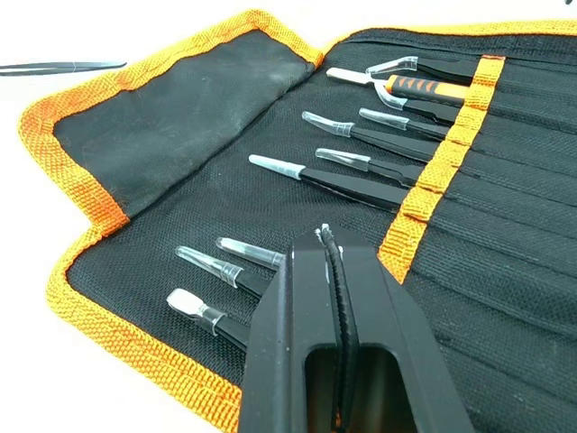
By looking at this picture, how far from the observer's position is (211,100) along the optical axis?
0.533 ft

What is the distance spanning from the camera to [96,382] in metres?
0.100

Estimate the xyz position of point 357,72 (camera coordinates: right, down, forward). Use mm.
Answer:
(35, -73, 185)

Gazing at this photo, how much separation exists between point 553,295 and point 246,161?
11.3cm

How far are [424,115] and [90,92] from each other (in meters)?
0.136

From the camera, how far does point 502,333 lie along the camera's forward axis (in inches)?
3.53

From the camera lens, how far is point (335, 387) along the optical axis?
62 millimetres

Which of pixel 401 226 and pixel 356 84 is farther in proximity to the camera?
pixel 356 84

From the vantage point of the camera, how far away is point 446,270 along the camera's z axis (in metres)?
0.102

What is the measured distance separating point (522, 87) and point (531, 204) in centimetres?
6.6

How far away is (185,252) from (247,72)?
10.3 cm

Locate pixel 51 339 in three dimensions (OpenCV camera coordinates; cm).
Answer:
(-7.4, 3.9, 11.0)

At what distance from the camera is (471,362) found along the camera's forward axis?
85 millimetres

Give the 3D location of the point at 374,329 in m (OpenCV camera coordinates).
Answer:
(0.014, 0.019, 0.061)

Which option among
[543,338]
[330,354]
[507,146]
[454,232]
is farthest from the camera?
[507,146]

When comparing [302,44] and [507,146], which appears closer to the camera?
[507,146]

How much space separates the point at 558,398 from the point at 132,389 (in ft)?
0.344

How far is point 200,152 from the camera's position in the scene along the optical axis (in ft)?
0.489

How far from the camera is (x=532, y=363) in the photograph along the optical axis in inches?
3.34

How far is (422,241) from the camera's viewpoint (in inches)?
4.26

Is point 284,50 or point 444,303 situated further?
point 284,50

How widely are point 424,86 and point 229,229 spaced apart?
0.112 meters

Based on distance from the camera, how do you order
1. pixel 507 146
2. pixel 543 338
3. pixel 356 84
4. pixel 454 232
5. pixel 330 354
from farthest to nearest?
1. pixel 356 84
2. pixel 507 146
3. pixel 454 232
4. pixel 543 338
5. pixel 330 354
